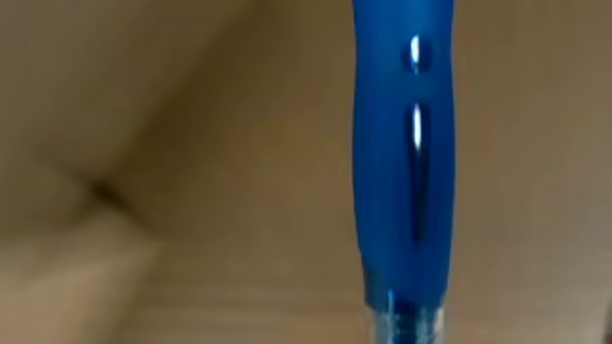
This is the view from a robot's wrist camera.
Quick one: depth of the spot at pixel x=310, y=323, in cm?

roughly 26.5 cm

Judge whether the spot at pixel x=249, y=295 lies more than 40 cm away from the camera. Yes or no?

no

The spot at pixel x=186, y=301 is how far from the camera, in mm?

roughly 280 mm

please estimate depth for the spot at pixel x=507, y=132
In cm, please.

roughly 23.8 cm

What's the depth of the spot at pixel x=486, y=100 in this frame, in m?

roughly 0.240 m

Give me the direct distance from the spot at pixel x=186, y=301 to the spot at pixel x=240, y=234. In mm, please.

roughly 39 mm

